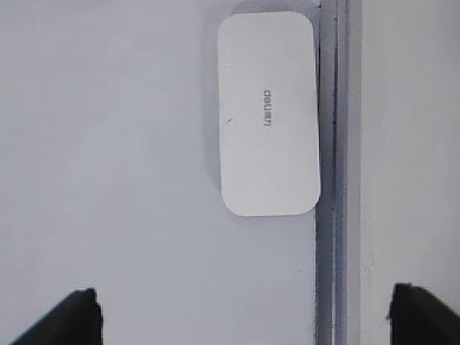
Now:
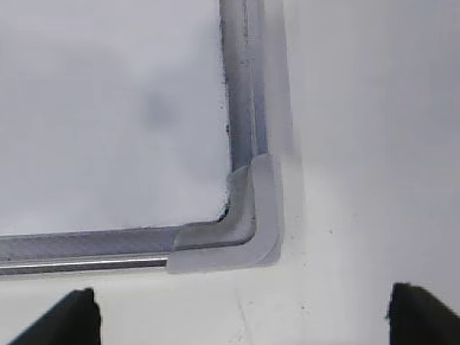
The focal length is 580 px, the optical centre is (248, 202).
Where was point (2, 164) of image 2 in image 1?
out of view
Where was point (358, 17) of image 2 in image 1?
hidden
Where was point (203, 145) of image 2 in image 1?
out of view
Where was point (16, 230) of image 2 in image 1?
out of view
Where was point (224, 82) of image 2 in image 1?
out of view
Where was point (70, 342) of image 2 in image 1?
on the gripper
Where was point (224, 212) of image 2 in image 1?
out of view
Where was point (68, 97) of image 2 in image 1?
out of view
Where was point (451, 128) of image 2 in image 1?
out of view
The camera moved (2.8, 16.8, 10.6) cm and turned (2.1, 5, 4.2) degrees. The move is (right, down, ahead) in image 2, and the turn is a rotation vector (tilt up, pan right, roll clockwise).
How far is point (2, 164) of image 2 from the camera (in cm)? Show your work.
Same point in image 1: out of view, so can't triangulate
Estimated depth ≈ 25.8 cm
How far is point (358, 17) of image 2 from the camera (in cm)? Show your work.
Same point in image 1: hidden, so can't triangulate
Estimated depth ≈ 28.2 cm
